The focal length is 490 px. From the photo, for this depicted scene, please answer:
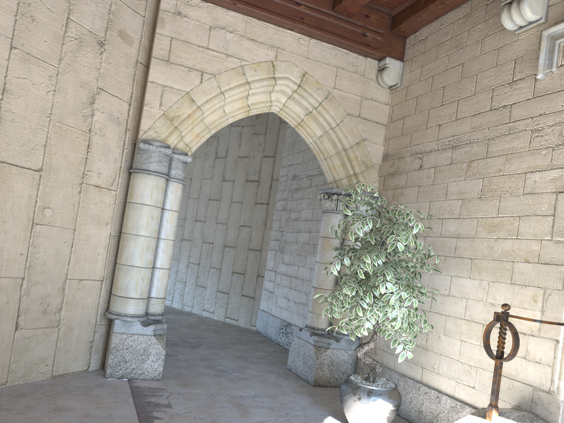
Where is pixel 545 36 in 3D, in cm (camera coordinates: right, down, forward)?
(158, -119, 293)

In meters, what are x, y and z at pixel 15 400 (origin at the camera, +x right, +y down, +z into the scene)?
(-1.55, 0.97, 2.84)

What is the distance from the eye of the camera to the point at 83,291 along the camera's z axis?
11.5 feet

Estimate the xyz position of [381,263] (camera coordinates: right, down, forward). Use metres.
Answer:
(0.61, 0.18, 2.99)

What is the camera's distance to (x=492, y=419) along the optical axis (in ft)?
8.28

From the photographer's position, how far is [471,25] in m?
3.62

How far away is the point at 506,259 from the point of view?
2994mm

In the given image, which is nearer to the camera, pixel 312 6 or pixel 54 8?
pixel 54 8

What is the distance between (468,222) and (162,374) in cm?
256

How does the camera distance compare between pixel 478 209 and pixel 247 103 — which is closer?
pixel 478 209

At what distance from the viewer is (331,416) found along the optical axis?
3.41 m

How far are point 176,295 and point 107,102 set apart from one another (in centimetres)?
475

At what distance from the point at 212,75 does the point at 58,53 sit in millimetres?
1144

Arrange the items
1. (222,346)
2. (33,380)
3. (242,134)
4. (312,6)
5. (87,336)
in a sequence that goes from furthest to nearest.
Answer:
(242,134) → (222,346) → (312,6) → (87,336) → (33,380)

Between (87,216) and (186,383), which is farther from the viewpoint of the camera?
(186,383)

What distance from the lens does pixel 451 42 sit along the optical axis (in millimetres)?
3801

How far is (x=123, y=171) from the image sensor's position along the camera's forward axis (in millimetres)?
3719

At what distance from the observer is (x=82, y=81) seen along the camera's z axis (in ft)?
10.8

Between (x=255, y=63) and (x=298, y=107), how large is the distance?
55cm

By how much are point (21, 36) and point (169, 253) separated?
177 cm

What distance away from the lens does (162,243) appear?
3813 mm

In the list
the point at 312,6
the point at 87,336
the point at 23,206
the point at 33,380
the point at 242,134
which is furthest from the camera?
the point at 242,134

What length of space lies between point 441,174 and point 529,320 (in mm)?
1523
